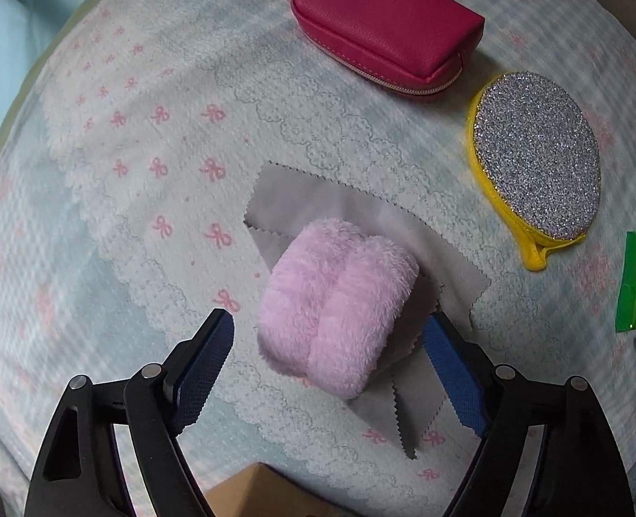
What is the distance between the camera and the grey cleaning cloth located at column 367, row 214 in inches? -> 5.6 in
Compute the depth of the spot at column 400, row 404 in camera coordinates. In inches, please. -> 5.8 in
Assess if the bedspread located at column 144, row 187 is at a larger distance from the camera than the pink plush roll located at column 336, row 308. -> yep
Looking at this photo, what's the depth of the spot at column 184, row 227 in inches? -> 6.0 in
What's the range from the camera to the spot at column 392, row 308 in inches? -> 3.8 in
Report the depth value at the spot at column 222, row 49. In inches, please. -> 5.7 in
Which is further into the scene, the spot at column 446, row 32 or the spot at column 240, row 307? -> the spot at column 240, row 307
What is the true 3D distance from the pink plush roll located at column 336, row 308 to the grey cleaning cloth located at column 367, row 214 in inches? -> 2.5 in
